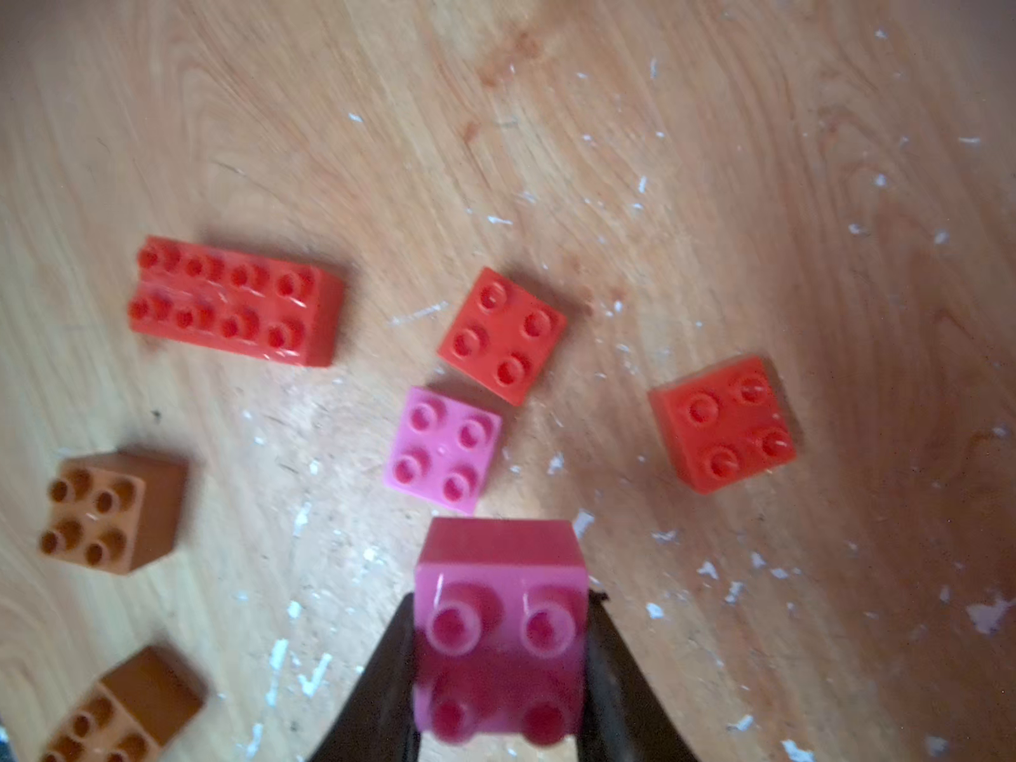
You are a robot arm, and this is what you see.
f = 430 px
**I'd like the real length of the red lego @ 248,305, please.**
Probably 6.7 cm.

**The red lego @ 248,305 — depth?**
That's 14.4 cm.

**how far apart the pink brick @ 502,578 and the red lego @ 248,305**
It comes to 12.2 cm.

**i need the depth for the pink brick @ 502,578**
The depth is 7.7 cm.

